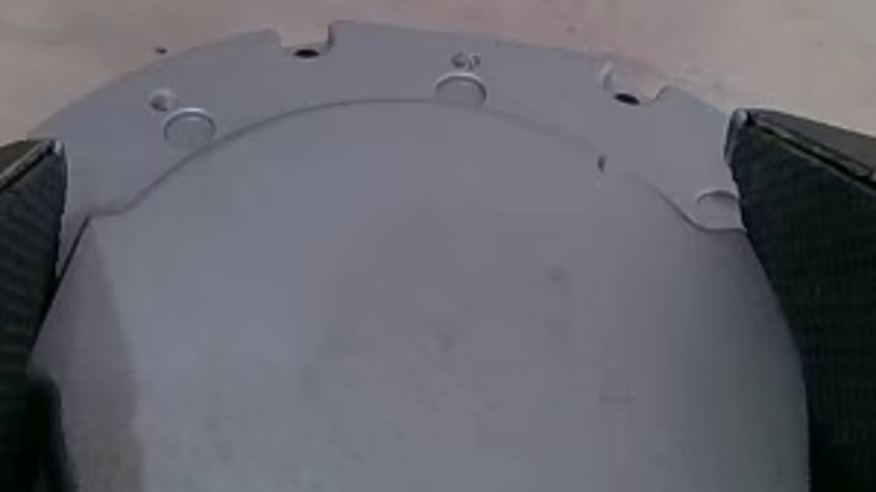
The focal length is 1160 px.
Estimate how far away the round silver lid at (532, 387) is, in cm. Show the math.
Actual size ≈ 5.7 cm
Endpoints: (61, 460), (793, 347)
Size in pixels = √((793 - 61)² + (460 - 347)²) = 741 px
Depth = focal length · actual size / size in pixels = 1160 · 5.7 / 741 = 8.9 cm
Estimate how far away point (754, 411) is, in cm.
8.6
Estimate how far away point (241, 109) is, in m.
0.108
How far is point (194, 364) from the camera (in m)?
0.088
